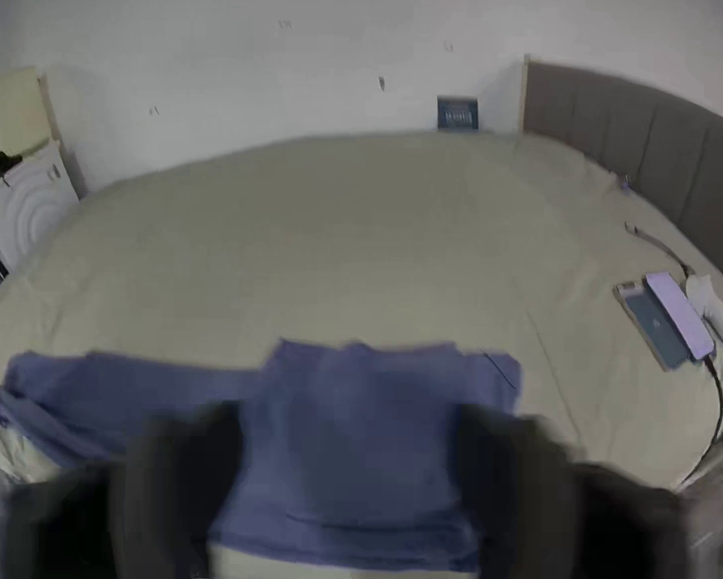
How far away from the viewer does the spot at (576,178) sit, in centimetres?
51.7 cm.
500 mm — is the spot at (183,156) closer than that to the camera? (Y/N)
N.
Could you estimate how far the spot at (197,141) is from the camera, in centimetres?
96.7 cm.
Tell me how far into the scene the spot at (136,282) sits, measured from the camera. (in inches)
14.2 in.
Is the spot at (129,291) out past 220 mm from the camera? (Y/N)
Y.
